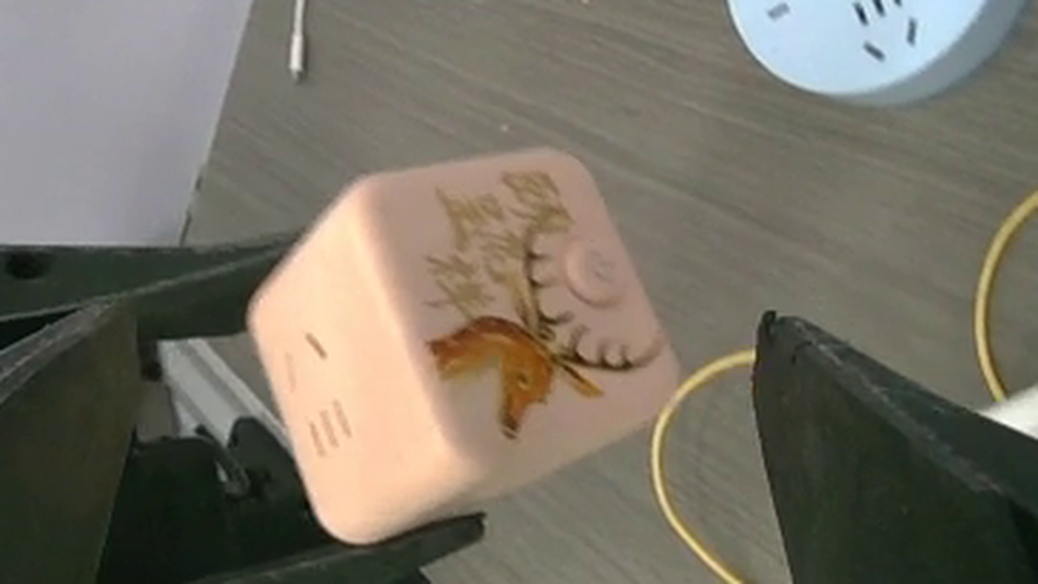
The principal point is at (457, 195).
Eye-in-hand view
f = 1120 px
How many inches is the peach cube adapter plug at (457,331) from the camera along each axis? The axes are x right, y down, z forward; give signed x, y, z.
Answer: (0.0, 0.9, 7.4)
